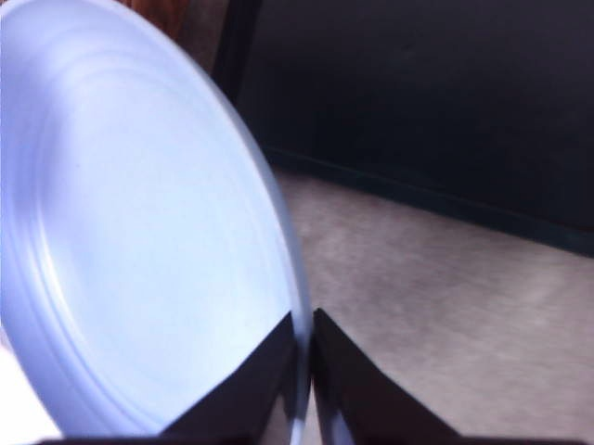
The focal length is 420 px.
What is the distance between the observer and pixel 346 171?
0.817 feet

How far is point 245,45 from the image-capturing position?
291mm

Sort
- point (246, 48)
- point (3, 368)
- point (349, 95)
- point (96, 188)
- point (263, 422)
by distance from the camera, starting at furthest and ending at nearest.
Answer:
point (3, 368)
point (246, 48)
point (349, 95)
point (96, 188)
point (263, 422)

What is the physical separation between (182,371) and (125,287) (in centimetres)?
4.3

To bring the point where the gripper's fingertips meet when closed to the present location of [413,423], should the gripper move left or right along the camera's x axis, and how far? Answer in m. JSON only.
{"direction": "right", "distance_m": 0.016}

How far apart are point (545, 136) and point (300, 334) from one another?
0.165 metres

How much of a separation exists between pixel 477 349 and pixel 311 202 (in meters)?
0.123

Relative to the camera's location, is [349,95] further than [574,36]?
Yes

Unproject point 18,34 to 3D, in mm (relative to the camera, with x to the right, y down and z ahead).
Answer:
(-101, -66, 147)

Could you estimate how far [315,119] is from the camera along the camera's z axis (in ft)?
0.859

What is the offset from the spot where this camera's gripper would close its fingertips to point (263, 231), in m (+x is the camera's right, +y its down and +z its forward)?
(-0.013, -0.027, 0.003)

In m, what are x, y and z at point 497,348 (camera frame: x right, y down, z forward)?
(0.095, 0.063, 0.207)

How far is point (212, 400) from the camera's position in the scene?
75 millimetres

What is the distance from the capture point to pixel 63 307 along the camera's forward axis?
20.1cm

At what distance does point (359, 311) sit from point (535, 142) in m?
0.126

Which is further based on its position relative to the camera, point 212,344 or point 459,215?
point 459,215

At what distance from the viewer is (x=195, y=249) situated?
0.486 feet

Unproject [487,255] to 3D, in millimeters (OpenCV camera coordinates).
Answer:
(92, 17, 211)

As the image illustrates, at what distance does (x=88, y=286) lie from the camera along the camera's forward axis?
7.54 inches

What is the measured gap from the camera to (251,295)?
0.448 feet

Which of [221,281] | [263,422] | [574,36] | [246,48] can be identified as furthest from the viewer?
[246,48]

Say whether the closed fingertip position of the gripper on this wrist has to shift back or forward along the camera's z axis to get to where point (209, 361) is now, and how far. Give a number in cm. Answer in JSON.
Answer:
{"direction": "forward", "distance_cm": 3.2}

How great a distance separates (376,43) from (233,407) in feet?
0.737

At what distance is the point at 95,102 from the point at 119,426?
13.7 centimetres

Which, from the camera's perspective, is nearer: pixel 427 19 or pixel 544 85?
pixel 544 85

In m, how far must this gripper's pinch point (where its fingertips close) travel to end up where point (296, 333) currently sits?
0.022

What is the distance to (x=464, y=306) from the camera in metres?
0.216
